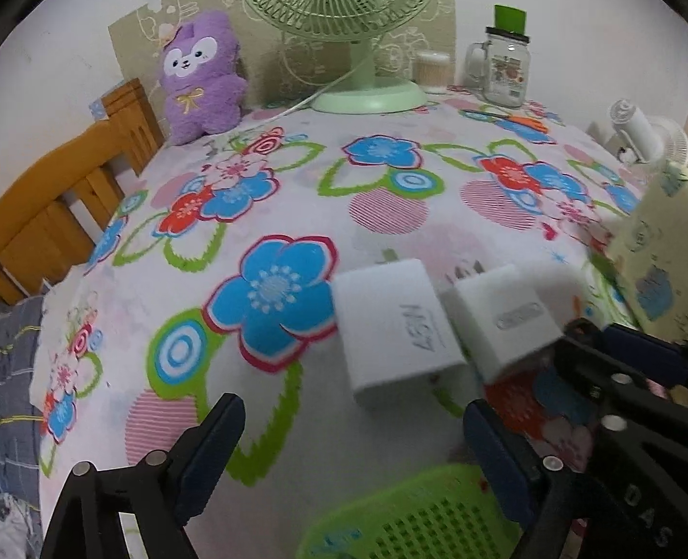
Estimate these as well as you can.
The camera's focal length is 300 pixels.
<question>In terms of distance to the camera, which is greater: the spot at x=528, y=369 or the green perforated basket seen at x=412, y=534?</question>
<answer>I'd go with the spot at x=528, y=369.</answer>
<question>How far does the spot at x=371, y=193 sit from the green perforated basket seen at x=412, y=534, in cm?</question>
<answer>About 21.2 cm.</answer>
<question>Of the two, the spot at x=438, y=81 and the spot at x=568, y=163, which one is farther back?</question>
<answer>The spot at x=438, y=81, by depth.</answer>
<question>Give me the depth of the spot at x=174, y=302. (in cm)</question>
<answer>About 17.3 cm.</answer>
